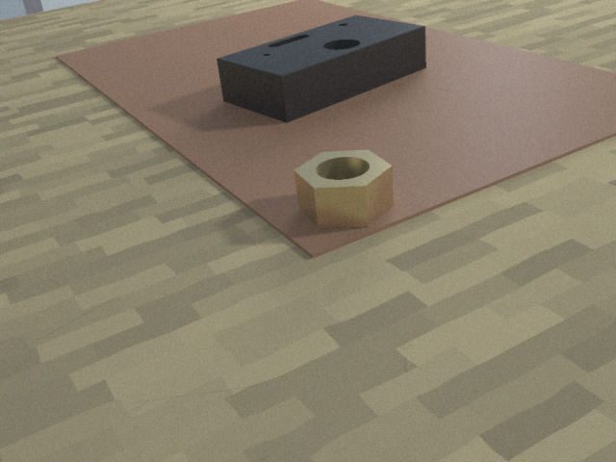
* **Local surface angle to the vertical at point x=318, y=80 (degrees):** 0
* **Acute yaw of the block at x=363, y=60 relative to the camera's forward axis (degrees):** 53
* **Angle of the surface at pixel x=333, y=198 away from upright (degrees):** 0
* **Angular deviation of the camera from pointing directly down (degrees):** 61
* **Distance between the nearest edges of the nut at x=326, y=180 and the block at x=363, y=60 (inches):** 3.9
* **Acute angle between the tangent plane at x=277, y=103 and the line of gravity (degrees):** 0
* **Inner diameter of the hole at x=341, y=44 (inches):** 1.0
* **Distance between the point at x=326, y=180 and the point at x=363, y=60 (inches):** 6.9
